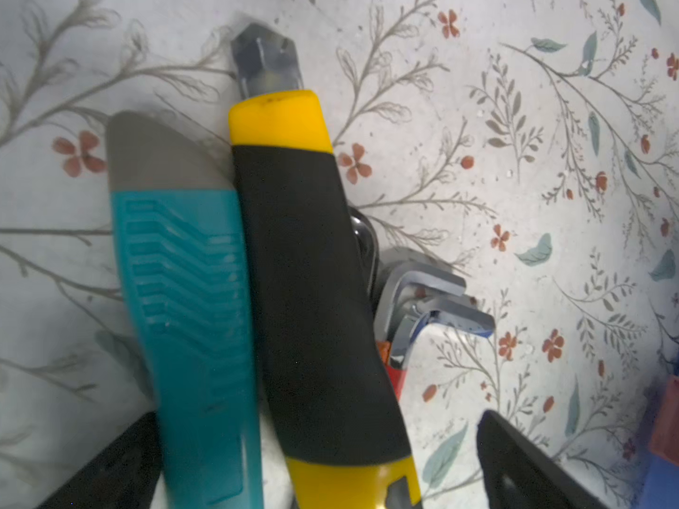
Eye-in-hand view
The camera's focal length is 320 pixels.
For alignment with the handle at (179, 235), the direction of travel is left.
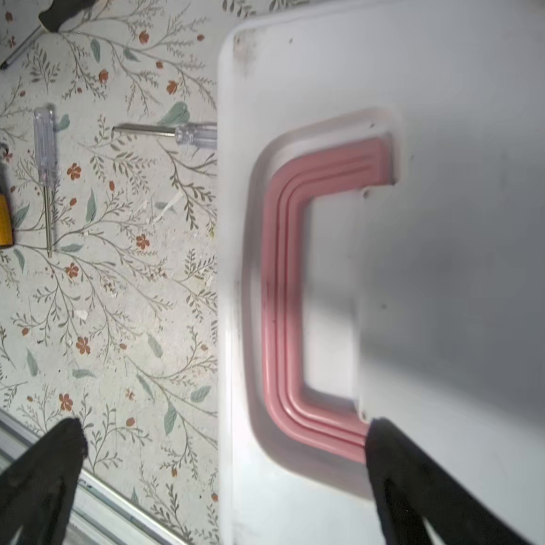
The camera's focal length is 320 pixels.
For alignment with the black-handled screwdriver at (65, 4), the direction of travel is left.
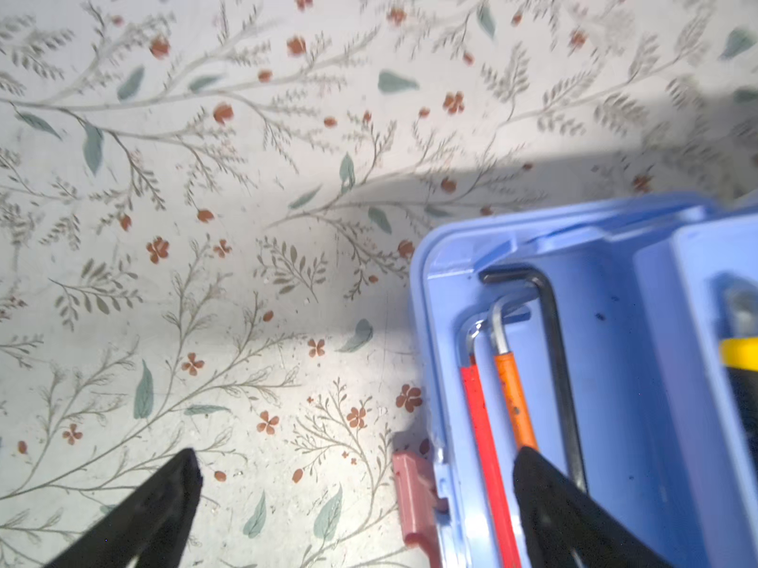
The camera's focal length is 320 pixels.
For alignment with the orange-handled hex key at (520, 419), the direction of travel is right.
